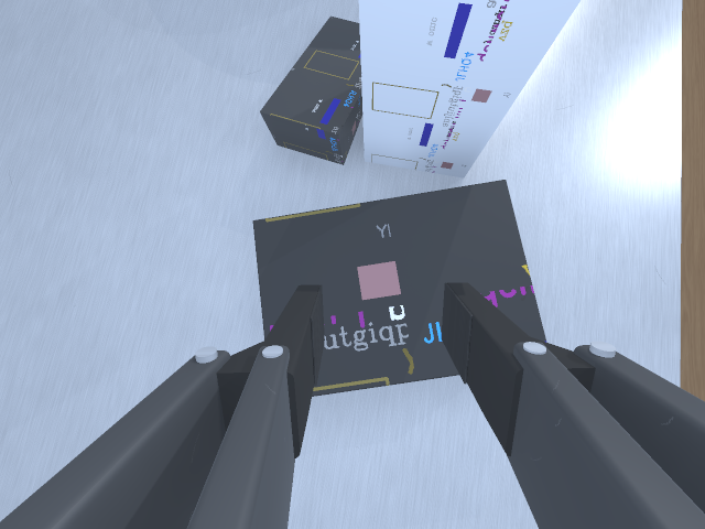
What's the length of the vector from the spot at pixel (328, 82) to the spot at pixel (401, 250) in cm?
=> 14 centimeters
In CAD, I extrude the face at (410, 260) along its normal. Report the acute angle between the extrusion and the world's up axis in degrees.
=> 0 deg
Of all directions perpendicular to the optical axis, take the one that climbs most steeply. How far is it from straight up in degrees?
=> 80 deg
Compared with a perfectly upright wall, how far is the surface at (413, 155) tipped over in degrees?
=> 0 deg
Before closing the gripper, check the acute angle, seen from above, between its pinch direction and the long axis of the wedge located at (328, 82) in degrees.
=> 70 deg
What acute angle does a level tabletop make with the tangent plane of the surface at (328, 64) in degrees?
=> 18 deg
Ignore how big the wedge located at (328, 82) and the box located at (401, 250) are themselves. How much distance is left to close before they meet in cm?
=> 5 centimeters
